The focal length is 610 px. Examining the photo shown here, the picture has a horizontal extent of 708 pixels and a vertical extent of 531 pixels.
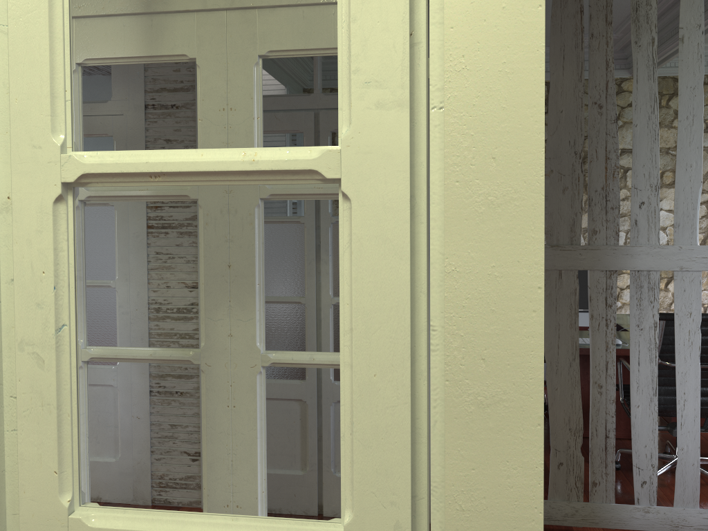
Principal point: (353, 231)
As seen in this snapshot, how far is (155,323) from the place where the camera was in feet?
10.7

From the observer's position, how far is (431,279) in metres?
0.67

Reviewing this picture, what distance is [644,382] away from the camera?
2.93 m

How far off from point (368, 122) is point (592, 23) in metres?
2.64

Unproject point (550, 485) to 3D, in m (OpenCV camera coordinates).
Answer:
(0.96, 1.24, 3.00)

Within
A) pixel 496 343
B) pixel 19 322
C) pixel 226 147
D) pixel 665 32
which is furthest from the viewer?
pixel 665 32

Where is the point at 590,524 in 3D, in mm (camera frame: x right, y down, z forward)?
(1150, 1423, 2972)

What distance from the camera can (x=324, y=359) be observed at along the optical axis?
1569 mm

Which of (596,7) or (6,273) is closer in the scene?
(6,273)

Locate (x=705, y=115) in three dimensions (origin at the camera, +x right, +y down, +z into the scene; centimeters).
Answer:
(317, -104, 552)

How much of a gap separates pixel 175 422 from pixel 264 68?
192 centimetres

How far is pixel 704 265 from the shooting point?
2864 millimetres

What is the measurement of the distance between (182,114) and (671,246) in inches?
98.4

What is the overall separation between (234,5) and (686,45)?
7.48 ft

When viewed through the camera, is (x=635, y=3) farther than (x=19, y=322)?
Yes

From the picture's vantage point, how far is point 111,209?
3.27m

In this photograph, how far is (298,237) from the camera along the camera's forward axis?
10.3 ft

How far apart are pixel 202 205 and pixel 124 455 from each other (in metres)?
2.28

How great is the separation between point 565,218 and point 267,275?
151 centimetres

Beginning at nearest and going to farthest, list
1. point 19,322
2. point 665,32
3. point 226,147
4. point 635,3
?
1. point 19,322
2. point 226,147
3. point 635,3
4. point 665,32

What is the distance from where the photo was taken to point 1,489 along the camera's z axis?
773 millimetres

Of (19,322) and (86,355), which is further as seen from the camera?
(86,355)

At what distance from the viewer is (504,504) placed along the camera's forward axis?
63 cm
